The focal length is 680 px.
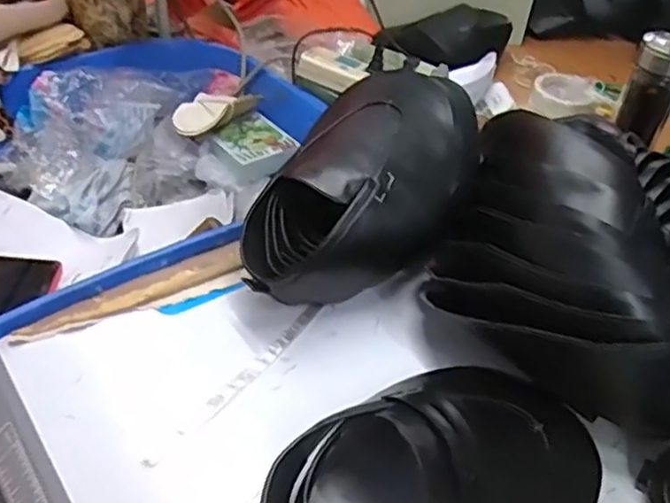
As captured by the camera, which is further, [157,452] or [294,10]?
[294,10]

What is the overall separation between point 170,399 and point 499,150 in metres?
0.391

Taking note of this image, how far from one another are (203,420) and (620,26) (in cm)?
119.2

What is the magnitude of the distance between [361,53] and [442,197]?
48.4 centimetres

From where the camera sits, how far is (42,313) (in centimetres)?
59.9

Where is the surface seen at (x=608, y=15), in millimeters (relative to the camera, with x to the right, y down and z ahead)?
(540, -466, 1314)

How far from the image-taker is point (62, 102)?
0.952 m

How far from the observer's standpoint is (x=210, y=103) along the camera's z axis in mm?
970

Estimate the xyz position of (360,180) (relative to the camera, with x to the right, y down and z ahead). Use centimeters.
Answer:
(2.2, -6.2, 58.9)

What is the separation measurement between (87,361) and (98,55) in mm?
573

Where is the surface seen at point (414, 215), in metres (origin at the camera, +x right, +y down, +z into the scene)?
(0.071, -0.032, 0.600)

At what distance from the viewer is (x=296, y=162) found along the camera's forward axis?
0.626 m

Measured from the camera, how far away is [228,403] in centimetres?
54.5

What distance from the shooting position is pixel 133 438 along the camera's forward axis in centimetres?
51.5

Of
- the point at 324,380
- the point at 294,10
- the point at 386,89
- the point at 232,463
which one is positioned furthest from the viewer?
the point at 294,10

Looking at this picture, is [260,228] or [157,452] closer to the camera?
[157,452]

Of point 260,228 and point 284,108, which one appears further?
point 284,108

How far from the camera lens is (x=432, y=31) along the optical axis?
1114mm

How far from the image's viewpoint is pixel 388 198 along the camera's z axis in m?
0.586

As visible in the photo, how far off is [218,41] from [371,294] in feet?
2.226

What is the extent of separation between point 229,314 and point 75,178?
40.1 cm

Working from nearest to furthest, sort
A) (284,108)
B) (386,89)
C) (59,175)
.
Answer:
(386,89)
(59,175)
(284,108)

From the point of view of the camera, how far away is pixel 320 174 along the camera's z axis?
59.6cm
